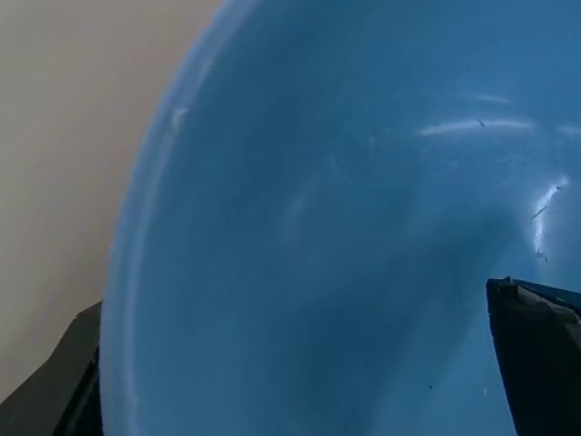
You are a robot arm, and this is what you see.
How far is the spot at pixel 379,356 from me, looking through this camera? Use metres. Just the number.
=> 0.104
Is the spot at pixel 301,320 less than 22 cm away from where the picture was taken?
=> yes
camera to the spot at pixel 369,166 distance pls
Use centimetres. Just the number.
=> 10.2
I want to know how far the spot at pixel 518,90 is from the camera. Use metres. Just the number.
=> 0.107
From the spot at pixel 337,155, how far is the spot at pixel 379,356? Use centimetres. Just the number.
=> 4.4
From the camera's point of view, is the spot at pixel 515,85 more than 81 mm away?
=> yes
